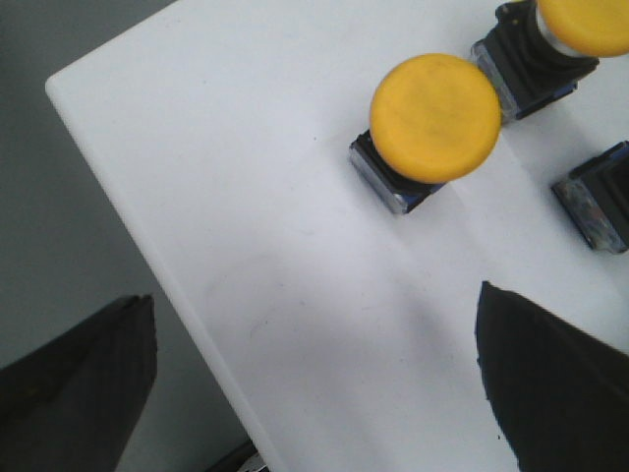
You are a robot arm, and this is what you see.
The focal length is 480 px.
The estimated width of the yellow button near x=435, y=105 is 0.04 metres.
